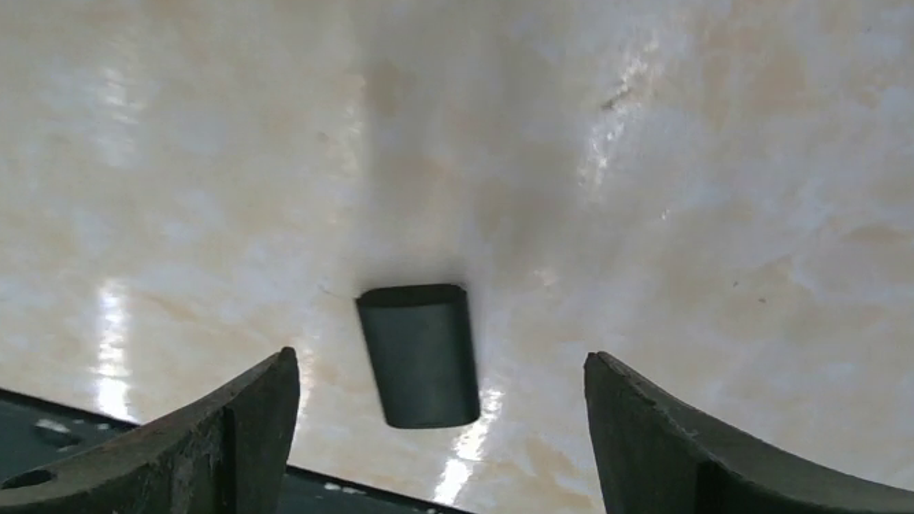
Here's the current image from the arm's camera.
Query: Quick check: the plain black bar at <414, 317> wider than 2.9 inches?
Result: No.
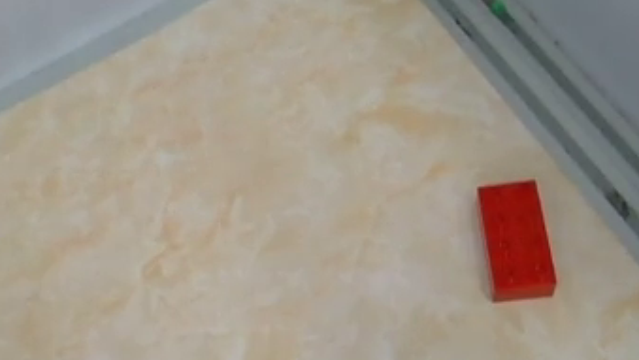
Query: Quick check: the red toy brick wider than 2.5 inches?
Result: No.
